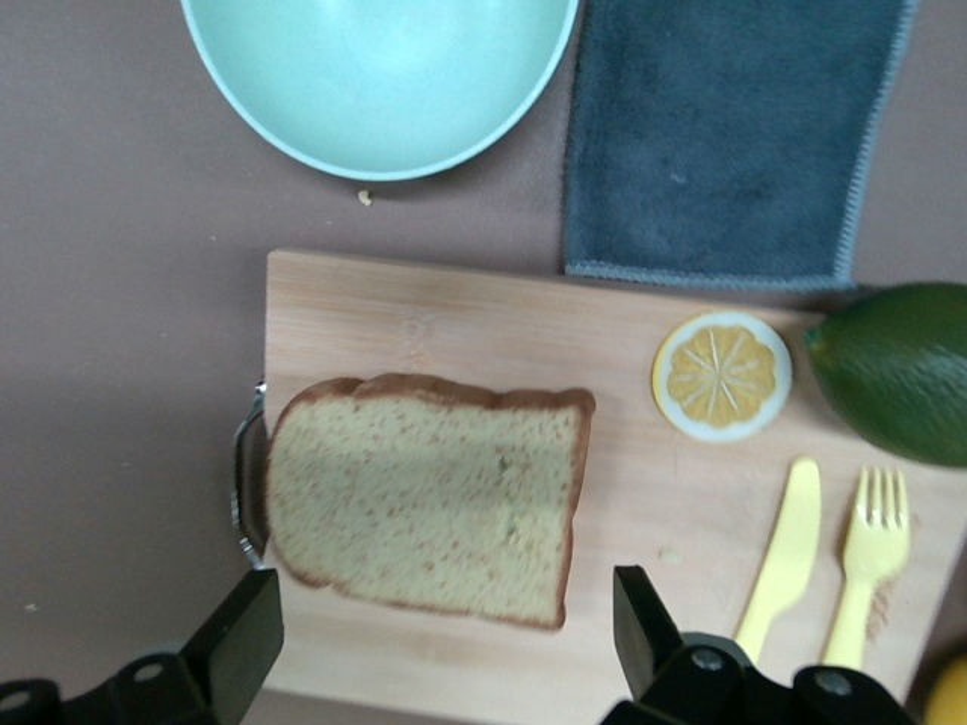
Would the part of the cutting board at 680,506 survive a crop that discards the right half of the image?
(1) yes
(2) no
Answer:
2
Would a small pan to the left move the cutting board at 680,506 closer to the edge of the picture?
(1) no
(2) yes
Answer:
2
